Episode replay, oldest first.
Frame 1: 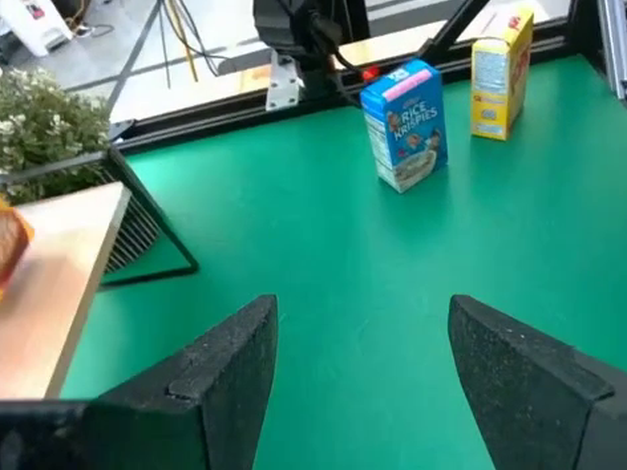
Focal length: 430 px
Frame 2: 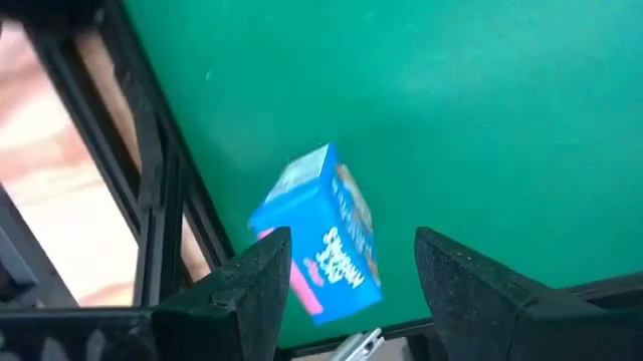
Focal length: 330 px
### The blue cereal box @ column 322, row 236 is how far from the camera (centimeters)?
Approximately 16.1 cm

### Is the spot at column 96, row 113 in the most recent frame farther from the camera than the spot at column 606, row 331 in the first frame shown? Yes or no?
No

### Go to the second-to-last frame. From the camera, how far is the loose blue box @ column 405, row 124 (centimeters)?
Approximately 43.4 cm

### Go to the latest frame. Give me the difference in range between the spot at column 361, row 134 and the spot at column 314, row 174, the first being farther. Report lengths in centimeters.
Approximately 9.1 cm

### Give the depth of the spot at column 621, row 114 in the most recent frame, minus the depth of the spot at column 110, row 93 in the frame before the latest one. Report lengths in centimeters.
-256.2 cm

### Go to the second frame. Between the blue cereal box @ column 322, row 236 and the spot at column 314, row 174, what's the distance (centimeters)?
Approximately 3.6 cm

